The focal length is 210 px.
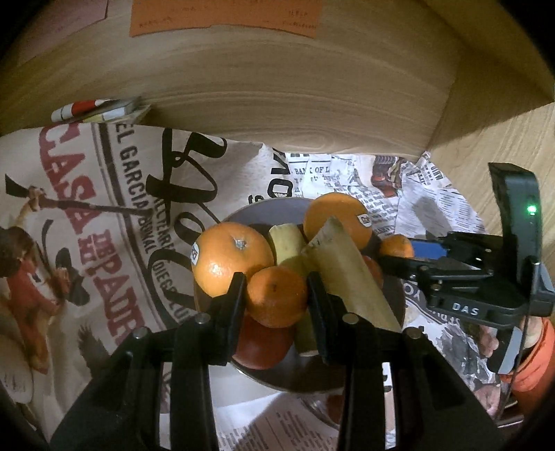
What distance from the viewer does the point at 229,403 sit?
113mm

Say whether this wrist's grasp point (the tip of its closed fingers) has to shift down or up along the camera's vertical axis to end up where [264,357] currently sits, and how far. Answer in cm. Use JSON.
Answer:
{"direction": "down", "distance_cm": 4.6}

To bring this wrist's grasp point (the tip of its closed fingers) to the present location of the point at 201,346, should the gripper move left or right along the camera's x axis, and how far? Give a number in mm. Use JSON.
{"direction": "left", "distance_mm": 26}

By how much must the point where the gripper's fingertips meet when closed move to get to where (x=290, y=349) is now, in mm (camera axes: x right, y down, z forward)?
(10, 63, 14)

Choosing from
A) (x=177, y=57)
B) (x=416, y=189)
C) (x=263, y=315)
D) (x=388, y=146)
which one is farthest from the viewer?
(x=416, y=189)

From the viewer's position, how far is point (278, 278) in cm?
10.6

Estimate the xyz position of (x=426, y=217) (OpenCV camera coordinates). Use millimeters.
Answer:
(260, -12, 306)

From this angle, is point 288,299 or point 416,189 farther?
point 416,189

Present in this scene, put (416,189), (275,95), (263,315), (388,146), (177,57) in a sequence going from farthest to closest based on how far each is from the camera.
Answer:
(416,189) > (388,146) > (275,95) > (177,57) > (263,315)

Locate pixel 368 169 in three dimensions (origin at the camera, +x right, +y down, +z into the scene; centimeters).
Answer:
(15.9, -9.4, 34.1)

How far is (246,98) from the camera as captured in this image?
8.51 inches

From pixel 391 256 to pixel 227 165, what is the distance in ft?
0.59

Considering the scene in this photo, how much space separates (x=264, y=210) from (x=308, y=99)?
15.5cm

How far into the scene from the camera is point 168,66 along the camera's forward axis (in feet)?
0.51

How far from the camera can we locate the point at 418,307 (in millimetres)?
184

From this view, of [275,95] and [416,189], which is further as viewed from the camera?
[416,189]

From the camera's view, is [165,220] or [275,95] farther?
[275,95]

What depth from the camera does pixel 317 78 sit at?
218 millimetres

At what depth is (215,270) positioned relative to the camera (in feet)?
0.44

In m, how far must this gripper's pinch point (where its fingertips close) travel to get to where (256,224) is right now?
0.09

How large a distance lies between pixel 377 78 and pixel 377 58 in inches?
1.32

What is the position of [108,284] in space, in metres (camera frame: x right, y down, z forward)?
(-0.161, 0.058, 0.149)

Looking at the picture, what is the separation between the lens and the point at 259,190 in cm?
25.7

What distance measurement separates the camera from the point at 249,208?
8.68 inches

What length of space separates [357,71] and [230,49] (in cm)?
16.7

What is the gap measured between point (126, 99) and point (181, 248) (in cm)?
17.6

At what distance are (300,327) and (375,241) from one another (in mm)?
136
